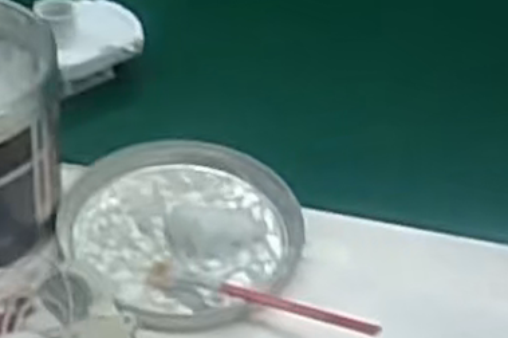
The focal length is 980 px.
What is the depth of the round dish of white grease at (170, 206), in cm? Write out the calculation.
Endpoints: (57, 237), (305, 237)
True span ≈ 13.7 cm
Span in the image = 305 - 57 = 248 px
Distance = focal length * true span / span in the image = 980 * 13.7 / 248 = 54.1 cm
